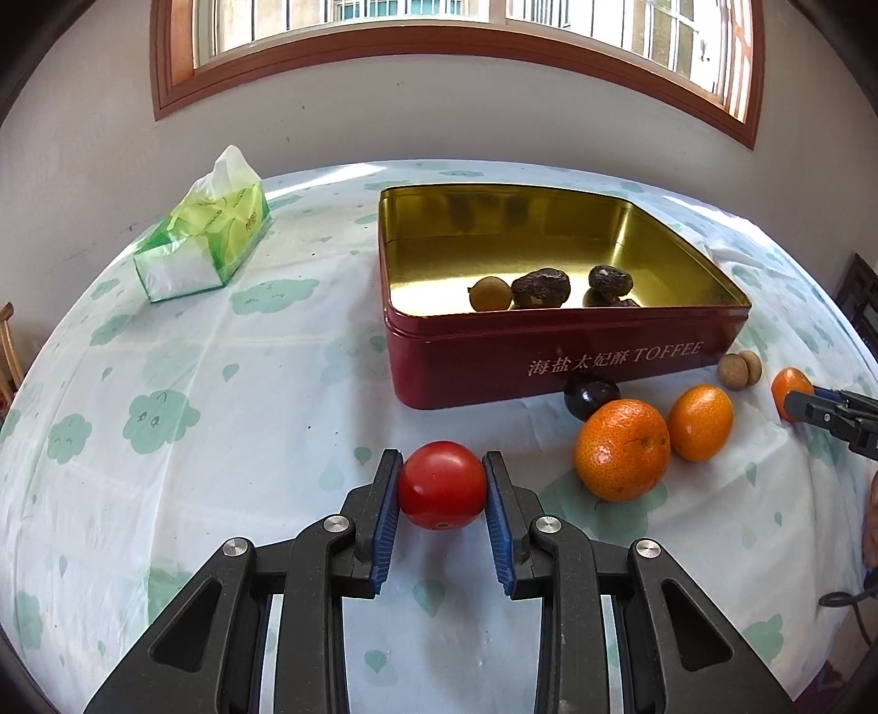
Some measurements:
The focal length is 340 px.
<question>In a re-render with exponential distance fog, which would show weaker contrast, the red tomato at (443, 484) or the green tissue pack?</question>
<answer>The green tissue pack.</answer>
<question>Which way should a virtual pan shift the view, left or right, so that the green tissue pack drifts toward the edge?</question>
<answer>Right.</answer>
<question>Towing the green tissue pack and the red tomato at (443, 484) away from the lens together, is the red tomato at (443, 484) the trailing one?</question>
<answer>Yes.</answer>
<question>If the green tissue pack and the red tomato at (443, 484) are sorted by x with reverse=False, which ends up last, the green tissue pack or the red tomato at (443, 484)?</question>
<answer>The red tomato.</answer>
